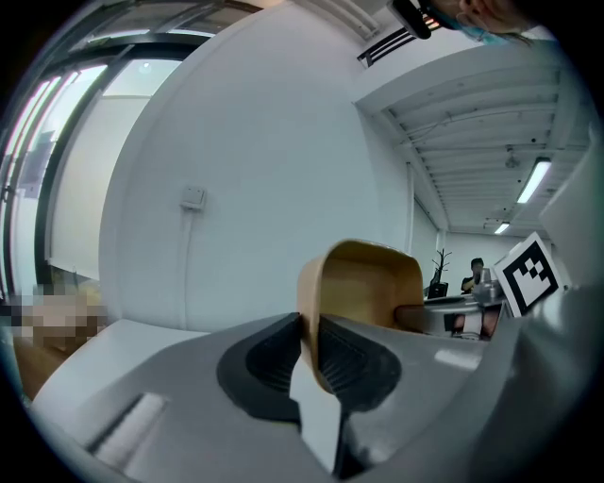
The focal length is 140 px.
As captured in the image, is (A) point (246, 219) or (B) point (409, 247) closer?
(A) point (246, 219)

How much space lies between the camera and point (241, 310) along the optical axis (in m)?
0.532

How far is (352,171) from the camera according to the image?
84.8 cm

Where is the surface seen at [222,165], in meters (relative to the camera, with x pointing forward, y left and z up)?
(0.465, 0.315, 0.296)

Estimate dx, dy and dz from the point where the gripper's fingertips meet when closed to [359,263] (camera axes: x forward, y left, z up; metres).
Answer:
(0.041, -0.053, 0.030)

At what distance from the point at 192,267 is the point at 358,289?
54.7cm

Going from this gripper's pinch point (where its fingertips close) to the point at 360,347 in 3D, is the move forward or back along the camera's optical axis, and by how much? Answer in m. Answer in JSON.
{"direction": "back", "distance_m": 0.052}

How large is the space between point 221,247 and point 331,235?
21.53 inches

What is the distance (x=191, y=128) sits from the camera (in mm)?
375

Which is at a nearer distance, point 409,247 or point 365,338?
point 365,338

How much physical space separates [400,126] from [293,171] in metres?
1.504

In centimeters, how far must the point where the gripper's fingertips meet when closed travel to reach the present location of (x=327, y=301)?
2.8

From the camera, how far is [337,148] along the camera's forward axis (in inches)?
30.29

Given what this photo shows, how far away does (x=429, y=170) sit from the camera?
1.641 metres

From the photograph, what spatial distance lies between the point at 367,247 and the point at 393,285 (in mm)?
77

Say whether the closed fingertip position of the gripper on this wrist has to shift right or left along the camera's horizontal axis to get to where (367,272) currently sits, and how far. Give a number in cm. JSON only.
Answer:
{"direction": "right", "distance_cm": 6.5}

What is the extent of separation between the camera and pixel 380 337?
0.198ft

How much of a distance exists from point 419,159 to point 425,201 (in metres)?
1.099

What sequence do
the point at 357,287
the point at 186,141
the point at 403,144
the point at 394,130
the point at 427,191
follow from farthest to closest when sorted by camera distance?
the point at 427,191
the point at 403,144
the point at 394,130
the point at 186,141
the point at 357,287

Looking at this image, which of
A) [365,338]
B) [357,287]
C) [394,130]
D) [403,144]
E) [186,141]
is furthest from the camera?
[403,144]

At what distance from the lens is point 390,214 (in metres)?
1.167

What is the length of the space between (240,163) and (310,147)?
14.86 inches

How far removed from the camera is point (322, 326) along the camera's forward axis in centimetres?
9.0

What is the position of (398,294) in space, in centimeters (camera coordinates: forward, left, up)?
(15.9, -12.3, -6.9)

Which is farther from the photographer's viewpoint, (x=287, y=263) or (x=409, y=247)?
(x=409, y=247)

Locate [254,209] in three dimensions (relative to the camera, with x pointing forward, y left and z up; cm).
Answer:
(54.8, 20.1, 13.1)

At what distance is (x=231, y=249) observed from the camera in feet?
1.678
